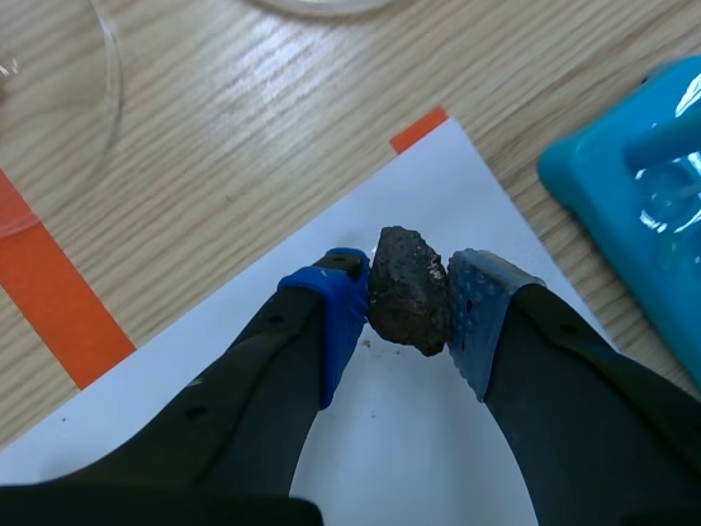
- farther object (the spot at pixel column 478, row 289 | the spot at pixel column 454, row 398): spot at pixel column 454, row 398
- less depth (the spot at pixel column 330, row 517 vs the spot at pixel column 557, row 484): spot at pixel column 557, row 484
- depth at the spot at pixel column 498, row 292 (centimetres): 11.3
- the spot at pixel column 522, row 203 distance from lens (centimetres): 15.2
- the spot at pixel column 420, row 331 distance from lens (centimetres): 13.9
